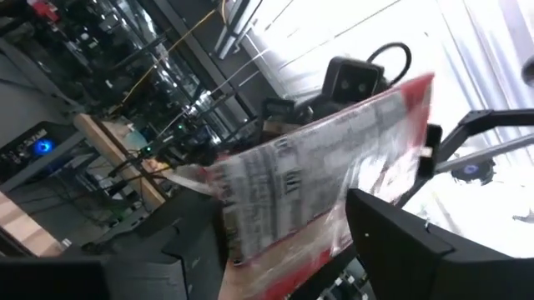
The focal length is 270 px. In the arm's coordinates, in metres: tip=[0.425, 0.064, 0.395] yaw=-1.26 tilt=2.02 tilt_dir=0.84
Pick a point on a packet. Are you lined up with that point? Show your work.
Packet: pixel (324, 180)
Going straight down, the gripper lands at: (293, 199)
Error right in the image ≈ 0.003 m
Error up in the image ≈ 0.000 m
Image right, in the arm's axes = (cos(yaw), sin(yaw)) = (cos(-1.26), sin(-1.26)) = (0.306, -0.952)
Image up, in the arm's axes = (-sin(yaw), cos(yaw)) = (0.952, 0.306)
Move = error right × image right + error up × image up = 0.003 × (0.306, -0.952) + 0.000 × (0.952, 0.306) = (0.001, -0.003) m
Goal = tip + move = (0.425, 0.064) + (0.001, -0.003) = (0.426, 0.061) m
Distance to move = √(0.001² + (-0.003)²) = 0.003 m
Lined up (within 0.02 m)? 0.003 < 0.02, so yes
